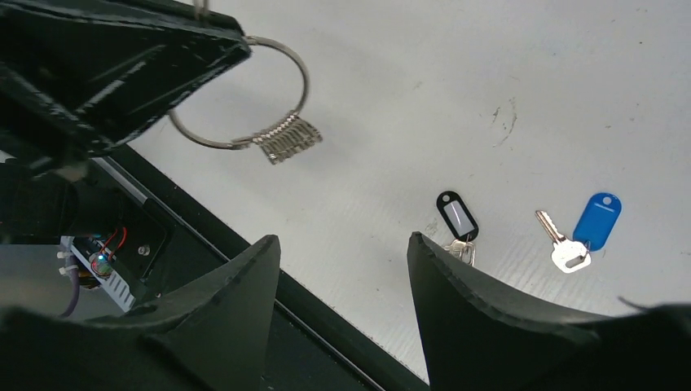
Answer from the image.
Moving straight along its axis, the tool tip reaches the level of the tiny metal key at (569, 252) after 6.1 cm.
Compared with the jaws, the tiny metal key at (569, 252) is off to the right.
